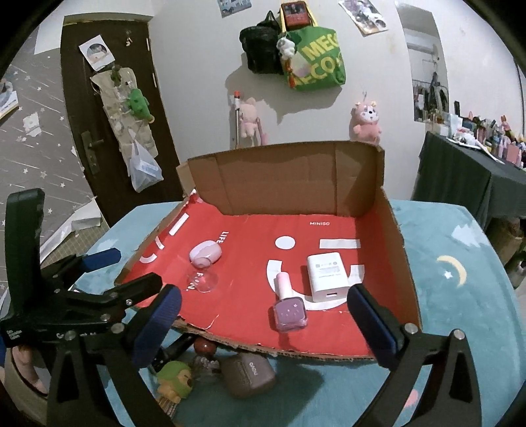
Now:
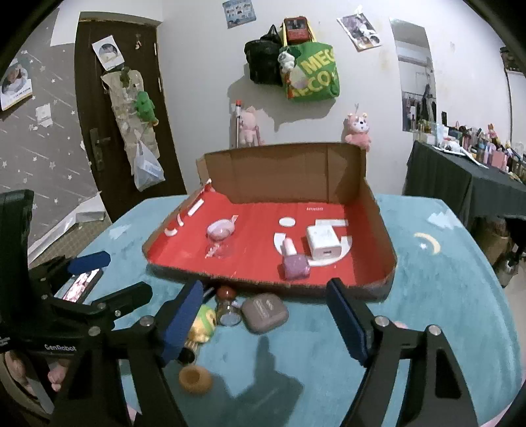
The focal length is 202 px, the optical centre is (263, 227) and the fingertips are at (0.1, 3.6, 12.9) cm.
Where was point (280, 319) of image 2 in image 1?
[264, 387]
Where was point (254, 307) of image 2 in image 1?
[235, 369]
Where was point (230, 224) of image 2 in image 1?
[216, 247]
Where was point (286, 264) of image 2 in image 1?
[278, 314]
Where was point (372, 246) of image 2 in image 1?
[388, 277]
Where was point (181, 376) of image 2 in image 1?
out of view
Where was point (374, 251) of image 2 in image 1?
[391, 284]
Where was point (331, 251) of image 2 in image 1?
[337, 293]
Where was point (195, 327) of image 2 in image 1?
[167, 391]
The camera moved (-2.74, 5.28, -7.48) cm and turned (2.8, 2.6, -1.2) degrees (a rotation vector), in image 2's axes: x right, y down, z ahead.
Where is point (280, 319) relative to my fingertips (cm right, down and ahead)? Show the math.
Same point in image 1: (264, 387)
Lens distortion: too large to triangulate
Depth: about 21.3 cm
Right of the camera: about 1.9 cm
Down from the camera: about 10.4 cm
Offset = (right, down, depth) - fingertips = (1.9, 10.4, 21.3) - (0.1, 3.6, 12.9) = (1.8, 6.8, 8.4) cm
Between the fingers? no
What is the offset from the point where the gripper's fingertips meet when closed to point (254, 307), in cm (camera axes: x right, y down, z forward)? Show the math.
Same point in image 1: (235, 369)
Lens distortion: too large to triangulate
Depth: about 22.9 cm
Right of the camera: about -1.1 cm
Down from the camera: about 9.5 cm
Offset = (right, down, depth) - fingertips = (-1.1, 9.5, 22.9) - (0.1, 3.6, 12.9) = (-1.2, 5.9, 10.0) cm
Between the fingers? no
